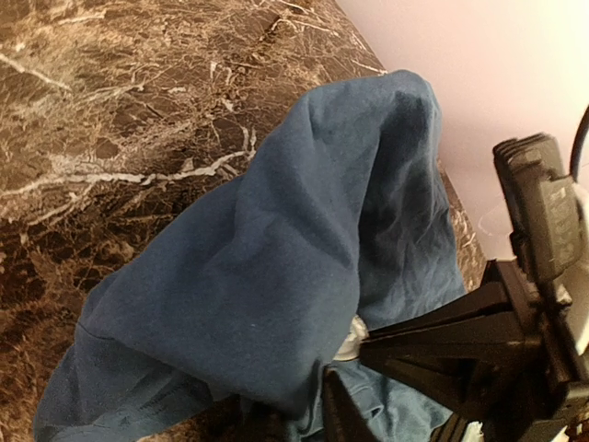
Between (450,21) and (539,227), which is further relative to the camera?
(450,21)

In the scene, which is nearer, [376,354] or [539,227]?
[539,227]

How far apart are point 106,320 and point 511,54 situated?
64.5 cm

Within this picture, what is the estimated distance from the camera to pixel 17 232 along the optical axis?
12.9cm

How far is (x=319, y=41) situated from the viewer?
40.2cm

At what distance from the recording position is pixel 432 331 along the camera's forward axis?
134 mm

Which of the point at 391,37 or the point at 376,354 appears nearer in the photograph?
the point at 376,354

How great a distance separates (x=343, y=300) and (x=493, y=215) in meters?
0.570

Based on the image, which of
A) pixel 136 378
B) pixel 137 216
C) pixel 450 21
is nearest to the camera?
pixel 136 378

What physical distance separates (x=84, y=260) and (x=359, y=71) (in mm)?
443

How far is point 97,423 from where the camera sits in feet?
0.344

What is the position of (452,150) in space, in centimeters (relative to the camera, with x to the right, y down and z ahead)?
(31.7, -13.4, 55.1)

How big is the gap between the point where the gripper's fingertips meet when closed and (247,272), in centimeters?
4.7

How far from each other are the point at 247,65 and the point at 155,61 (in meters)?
0.098

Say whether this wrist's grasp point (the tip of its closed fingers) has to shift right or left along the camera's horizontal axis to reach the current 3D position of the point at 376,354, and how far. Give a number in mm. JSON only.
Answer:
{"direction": "right", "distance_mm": 42}

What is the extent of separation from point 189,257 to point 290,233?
0.042 m

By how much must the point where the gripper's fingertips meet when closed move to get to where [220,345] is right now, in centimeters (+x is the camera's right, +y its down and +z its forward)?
(-2.7, -1.0, 1.0)

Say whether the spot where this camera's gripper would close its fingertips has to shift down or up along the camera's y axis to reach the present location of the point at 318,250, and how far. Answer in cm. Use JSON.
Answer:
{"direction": "up", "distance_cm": 4.2}

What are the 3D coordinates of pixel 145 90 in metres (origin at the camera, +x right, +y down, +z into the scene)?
(-0.109, -0.097, 0.208)

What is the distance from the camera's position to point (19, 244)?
5.05 inches

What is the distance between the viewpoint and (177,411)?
0.394 feet

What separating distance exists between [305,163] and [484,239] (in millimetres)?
589

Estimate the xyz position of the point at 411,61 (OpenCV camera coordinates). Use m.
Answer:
(0.241, -0.312, 0.539)

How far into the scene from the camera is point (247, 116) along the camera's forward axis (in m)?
0.264

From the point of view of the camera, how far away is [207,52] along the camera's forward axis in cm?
26.0

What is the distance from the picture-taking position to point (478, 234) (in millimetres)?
572

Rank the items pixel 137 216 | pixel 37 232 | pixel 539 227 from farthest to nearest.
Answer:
pixel 137 216
pixel 37 232
pixel 539 227
